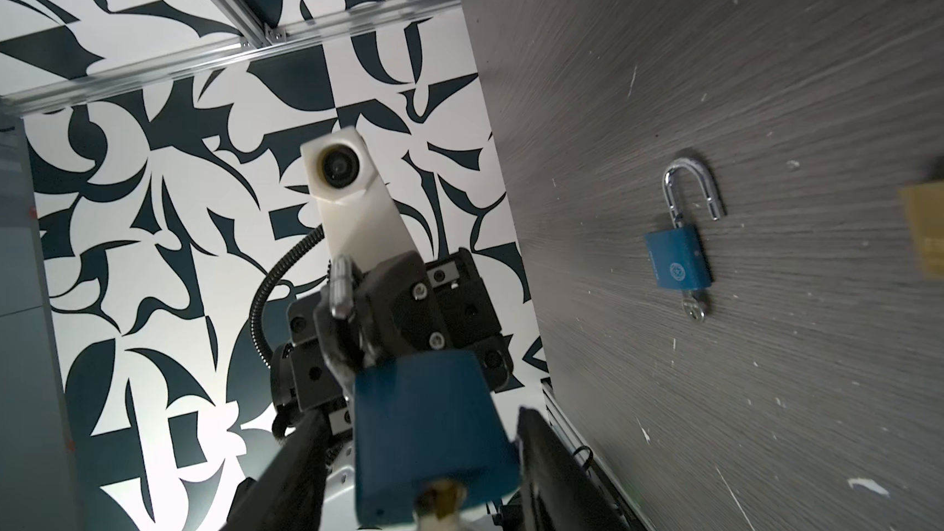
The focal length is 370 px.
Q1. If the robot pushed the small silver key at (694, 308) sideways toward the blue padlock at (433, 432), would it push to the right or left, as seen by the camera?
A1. left

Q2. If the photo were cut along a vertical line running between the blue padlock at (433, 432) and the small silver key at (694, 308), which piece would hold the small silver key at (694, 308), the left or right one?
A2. right

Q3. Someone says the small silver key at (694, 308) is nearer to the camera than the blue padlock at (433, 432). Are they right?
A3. no

